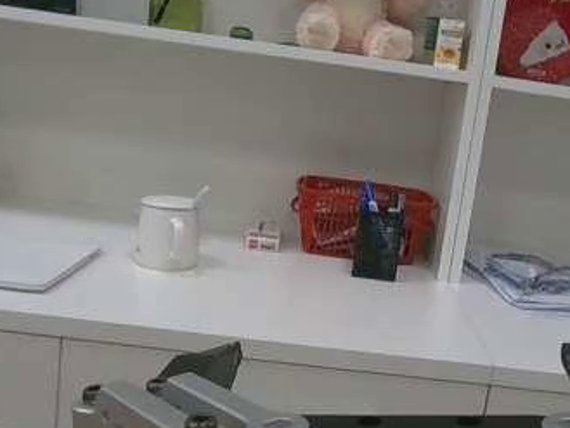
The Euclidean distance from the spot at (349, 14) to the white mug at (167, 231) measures 18.7 in.
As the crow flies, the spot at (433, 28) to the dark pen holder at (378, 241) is 14.8 in.
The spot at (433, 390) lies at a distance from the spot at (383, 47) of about 22.1 in.
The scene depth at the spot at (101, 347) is 31.7 in.
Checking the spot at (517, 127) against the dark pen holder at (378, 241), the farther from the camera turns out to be the spot at (517, 127).
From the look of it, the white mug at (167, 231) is 39.2 in from the camera.
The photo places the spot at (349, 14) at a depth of 44.7 in.
